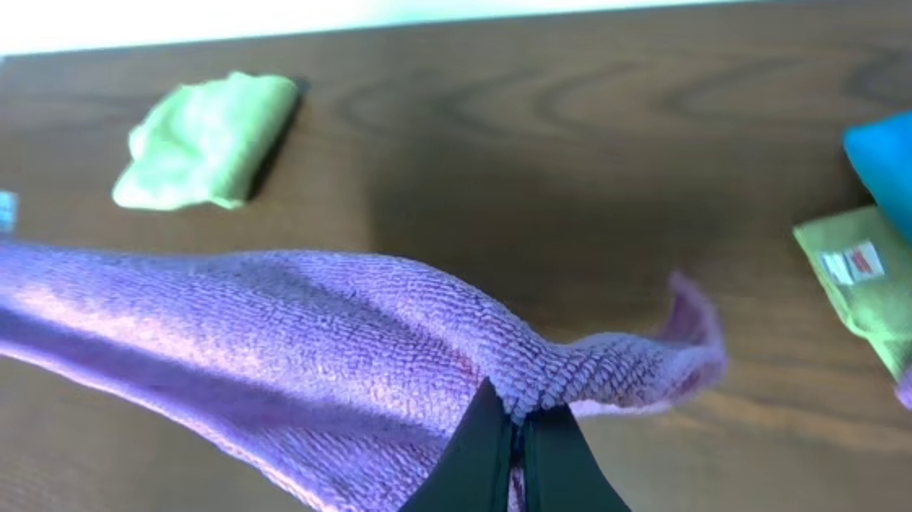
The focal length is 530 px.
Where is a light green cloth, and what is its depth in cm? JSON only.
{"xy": [904, 308], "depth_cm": 30.8}
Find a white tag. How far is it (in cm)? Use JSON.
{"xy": [854, 267], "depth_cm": 32.4}
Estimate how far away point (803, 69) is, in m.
0.408
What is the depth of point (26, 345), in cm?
18.1
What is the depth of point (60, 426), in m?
0.458
